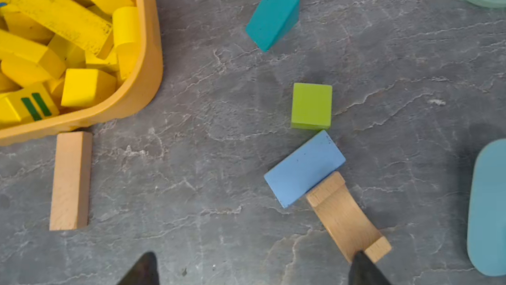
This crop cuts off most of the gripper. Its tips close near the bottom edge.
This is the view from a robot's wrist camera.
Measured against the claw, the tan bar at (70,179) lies left.
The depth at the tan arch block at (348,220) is 23 centimeters.
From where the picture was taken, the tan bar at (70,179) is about 26 centimeters away.
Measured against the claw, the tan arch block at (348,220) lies right.
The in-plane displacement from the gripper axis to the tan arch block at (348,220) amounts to 7 centimeters right and 9 centimeters down.
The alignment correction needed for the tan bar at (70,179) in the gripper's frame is 16 centimeters left and 9 centimeters down.
